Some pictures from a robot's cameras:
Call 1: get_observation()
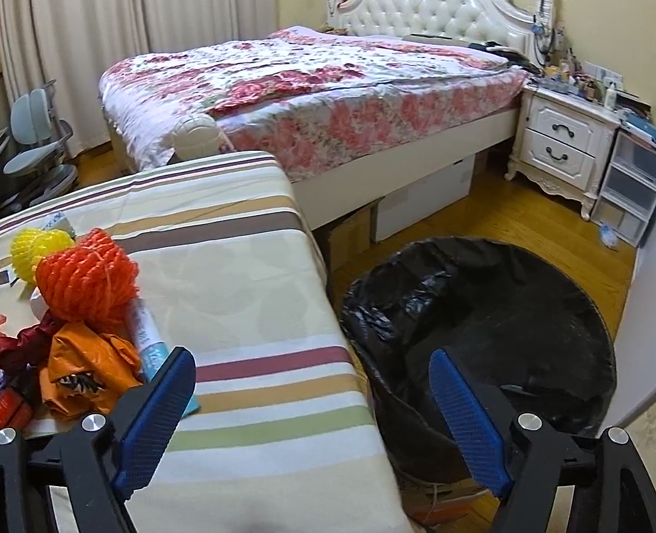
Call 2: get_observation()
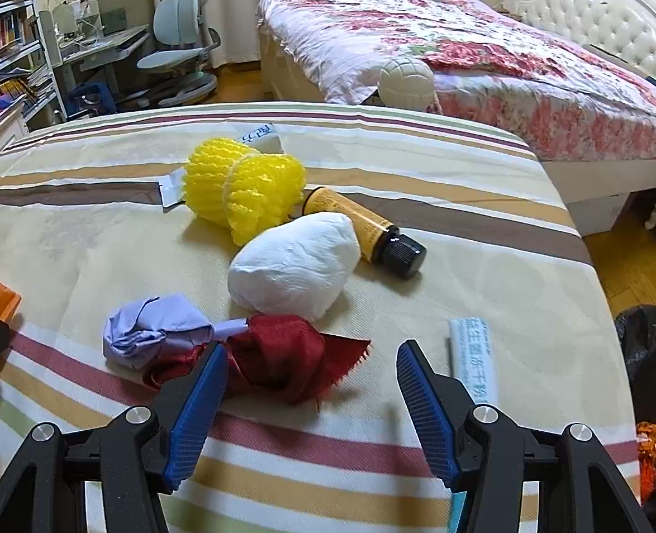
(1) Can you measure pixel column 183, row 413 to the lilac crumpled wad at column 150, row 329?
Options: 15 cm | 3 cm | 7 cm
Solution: 7 cm
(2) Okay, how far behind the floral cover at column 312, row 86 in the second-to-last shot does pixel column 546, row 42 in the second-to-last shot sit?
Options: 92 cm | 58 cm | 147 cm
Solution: 58 cm
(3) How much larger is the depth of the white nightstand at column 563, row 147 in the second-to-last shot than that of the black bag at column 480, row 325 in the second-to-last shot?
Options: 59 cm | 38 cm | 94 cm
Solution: 94 cm
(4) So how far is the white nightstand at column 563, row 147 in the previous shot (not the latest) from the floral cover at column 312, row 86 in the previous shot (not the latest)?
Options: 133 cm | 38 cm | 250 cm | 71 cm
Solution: 133 cm
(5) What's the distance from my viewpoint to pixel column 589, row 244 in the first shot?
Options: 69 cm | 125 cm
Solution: 125 cm
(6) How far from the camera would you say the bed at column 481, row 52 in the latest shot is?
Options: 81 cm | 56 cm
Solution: 56 cm
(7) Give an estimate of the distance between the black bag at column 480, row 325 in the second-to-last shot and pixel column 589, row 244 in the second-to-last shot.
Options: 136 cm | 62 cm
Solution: 136 cm
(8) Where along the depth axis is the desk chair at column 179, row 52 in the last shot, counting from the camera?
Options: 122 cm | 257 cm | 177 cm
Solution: 177 cm
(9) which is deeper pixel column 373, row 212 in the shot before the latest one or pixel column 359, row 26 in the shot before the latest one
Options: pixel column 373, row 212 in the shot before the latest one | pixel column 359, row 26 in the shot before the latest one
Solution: pixel column 359, row 26 in the shot before the latest one
